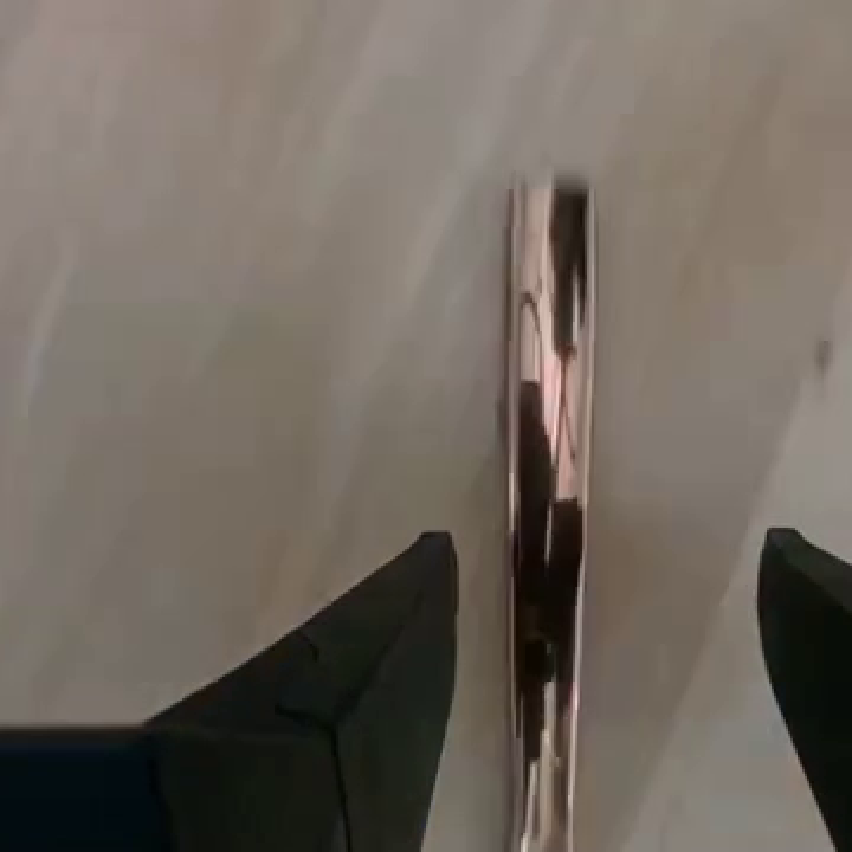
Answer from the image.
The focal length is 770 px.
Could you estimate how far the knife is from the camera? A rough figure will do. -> 128 mm.
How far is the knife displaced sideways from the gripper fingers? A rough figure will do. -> Left: 7 mm.
